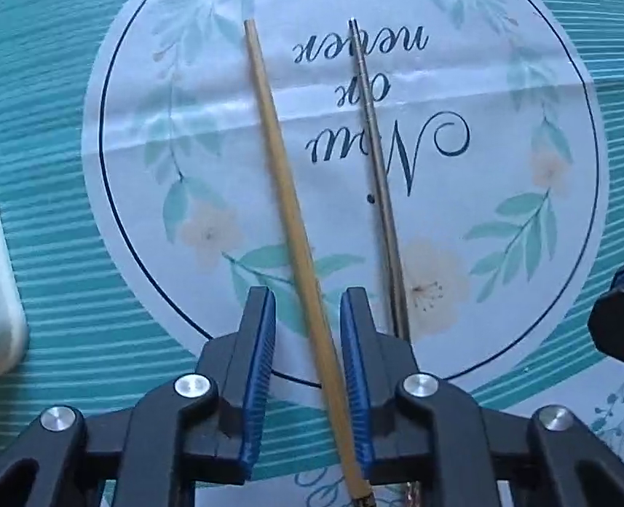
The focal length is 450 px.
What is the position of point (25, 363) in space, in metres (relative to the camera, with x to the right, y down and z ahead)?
(-0.107, 0.046, 0.141)

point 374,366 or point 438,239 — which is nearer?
point 374,366

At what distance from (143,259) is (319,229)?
0.06m

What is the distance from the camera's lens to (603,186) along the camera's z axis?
0.17 m

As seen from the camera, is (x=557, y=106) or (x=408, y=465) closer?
(x=408, y=465)

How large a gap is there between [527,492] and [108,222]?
0.15 meters

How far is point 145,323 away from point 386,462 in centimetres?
10.1

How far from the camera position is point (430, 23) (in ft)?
0.57

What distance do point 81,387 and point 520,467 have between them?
0.14 m

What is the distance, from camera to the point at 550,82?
6.94 inches

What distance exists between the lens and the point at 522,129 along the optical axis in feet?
0.56

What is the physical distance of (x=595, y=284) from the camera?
0.17 meters

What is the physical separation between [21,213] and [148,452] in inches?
4.95

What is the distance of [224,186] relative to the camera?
0.16 meters

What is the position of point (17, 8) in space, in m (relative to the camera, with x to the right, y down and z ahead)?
(-0.145, -0.112, 0.157)

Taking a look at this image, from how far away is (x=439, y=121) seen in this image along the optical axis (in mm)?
168

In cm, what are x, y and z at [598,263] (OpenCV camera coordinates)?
(12.5, 0.9, 16.8)

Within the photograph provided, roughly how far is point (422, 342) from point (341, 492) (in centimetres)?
6.3

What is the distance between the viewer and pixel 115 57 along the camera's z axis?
0.16 m

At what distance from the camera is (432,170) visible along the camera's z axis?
165mm

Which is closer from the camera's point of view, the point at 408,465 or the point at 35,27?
the point at 408,465
